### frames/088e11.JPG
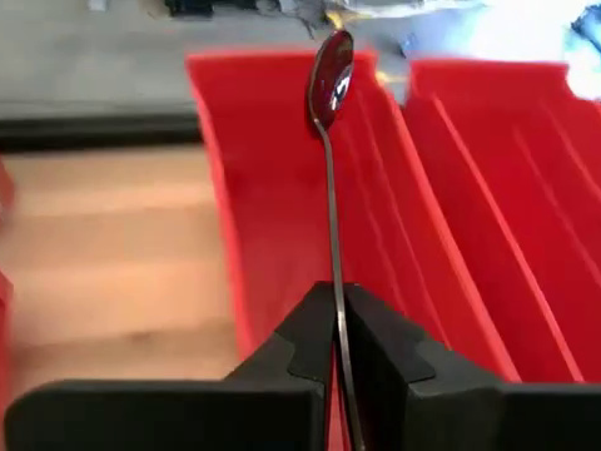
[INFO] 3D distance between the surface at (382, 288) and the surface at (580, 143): 147 millimeters
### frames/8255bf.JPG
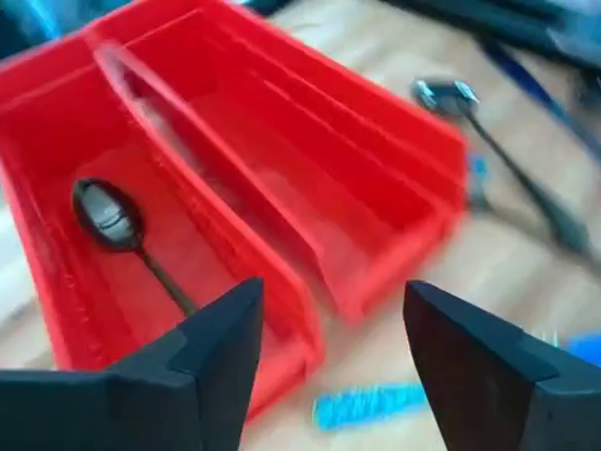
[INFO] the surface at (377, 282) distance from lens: 226 millimeters
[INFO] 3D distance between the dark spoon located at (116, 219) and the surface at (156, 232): 31 millimeters
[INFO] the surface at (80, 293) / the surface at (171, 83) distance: 222 millimeters
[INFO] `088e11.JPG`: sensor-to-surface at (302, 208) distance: 280 millimeters
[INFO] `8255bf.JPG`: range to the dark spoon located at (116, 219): 298 millimeters
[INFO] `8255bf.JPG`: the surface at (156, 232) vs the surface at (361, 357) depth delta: 62 millimeters
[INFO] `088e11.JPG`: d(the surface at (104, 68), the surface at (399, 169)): 2058 millimeters
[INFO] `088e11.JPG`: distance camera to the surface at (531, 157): 270 millimeters
